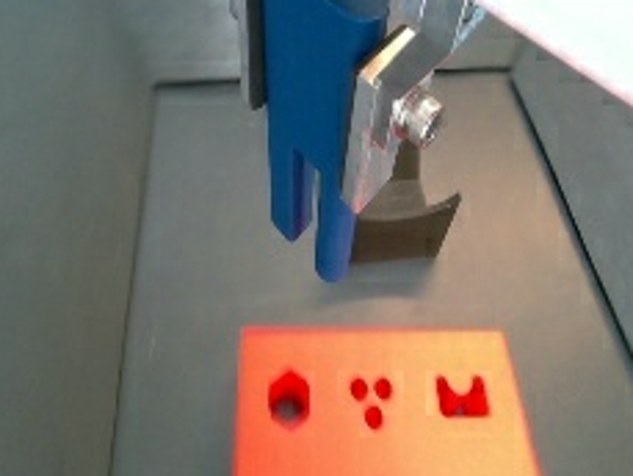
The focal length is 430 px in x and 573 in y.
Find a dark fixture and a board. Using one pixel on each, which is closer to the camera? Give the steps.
Dark fixture: pixel (410, 228), depth ≈ 43.5 cm
Board: pixel (382, 449), depth ≈ 33.1 cm
Compare the depths: 33.1 < 43.5
Answer: board
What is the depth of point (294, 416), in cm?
37.9
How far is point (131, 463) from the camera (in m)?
0.37
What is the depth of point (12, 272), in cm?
34.7
